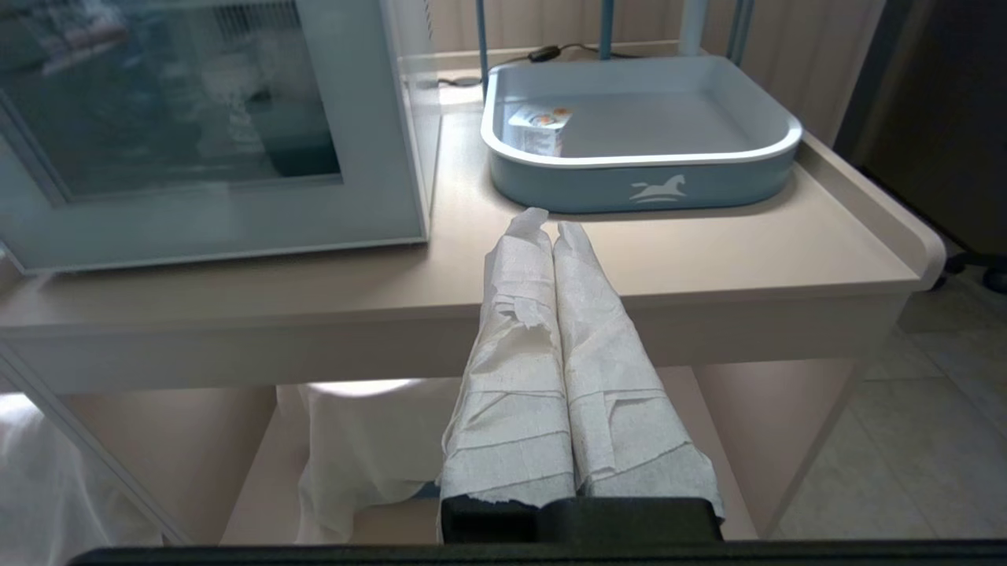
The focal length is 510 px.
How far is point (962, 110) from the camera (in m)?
1.761
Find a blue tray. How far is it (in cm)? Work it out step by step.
Location: (645, 178)
Edge pixels: (482, 139), (800, 123)
Span in pixels = sqrt((800 - 482)**2 + (139 - 123)**2) = 318 px
Actual span ~ 34.6 cm
Depth = focal length * actual span / span in pixels = 510 * 34.6 / 318 = 55.5 cm
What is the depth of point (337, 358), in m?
0.476
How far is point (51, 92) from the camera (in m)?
0.398
